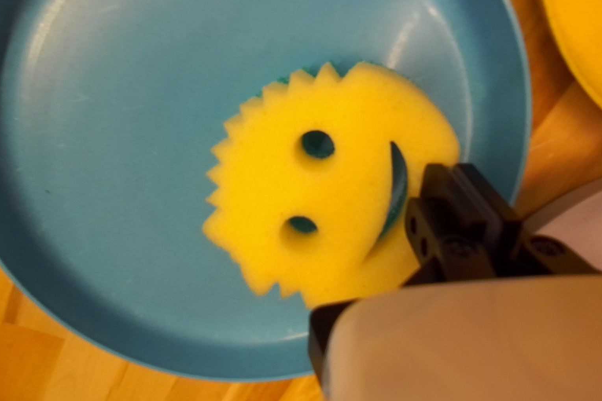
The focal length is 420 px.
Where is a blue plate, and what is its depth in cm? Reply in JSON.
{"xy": [83, 139], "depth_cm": 19.4}
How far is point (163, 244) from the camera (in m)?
0.221
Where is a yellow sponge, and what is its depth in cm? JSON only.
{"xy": [307, 187], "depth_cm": 16.3}
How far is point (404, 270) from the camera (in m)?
0.170
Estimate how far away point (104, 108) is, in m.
0.188
